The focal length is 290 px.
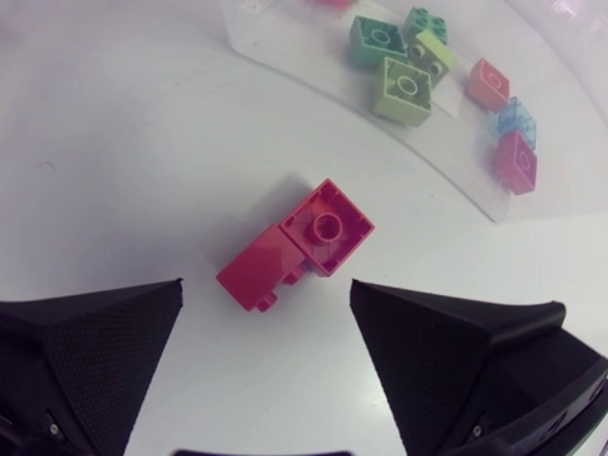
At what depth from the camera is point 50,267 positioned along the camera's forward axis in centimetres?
11.8

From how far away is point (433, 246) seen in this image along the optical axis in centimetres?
15.7

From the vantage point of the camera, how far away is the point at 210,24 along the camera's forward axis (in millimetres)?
162

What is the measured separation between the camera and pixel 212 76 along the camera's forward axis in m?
0.154

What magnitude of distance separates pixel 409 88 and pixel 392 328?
0.133 metres

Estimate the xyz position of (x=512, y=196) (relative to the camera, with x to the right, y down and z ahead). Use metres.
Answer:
(0.159, -0.021, 0.176)

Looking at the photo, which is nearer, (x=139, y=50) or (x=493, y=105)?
(x=139, y=50)

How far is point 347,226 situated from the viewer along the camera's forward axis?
0.131 m

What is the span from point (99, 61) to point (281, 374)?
0.782 feet

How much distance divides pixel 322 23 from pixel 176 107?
125 mm

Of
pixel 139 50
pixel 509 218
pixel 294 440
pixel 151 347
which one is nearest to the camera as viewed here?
pixel 151 347

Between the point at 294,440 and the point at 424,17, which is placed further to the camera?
the point at 424,17

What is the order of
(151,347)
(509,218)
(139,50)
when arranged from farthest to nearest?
(509,218)
(139,50)
(151,347)

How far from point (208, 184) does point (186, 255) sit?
3.8cm

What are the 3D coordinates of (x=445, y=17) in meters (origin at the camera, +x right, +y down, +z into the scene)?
(0.150, -0.205, 0.205)

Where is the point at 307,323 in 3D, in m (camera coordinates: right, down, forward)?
(0.002, 0.048, 0.139)

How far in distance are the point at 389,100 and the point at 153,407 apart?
210 mm

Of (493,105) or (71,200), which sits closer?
(71,200)

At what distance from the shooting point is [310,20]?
0.174 m

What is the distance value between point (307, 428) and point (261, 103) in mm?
185

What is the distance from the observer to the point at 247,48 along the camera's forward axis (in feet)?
0.527

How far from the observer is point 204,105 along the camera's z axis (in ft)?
0.490

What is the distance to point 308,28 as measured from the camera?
0.172 meters
